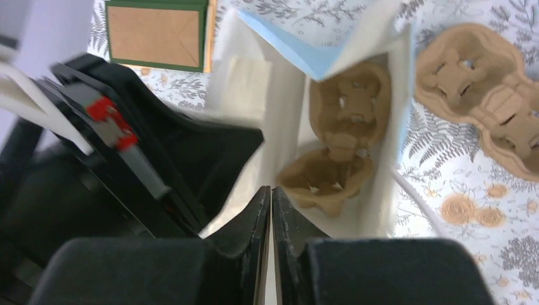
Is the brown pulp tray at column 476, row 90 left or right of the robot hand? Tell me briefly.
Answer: Going by the photo, right.
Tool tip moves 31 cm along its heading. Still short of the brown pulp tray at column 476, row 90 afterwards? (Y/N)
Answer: N.
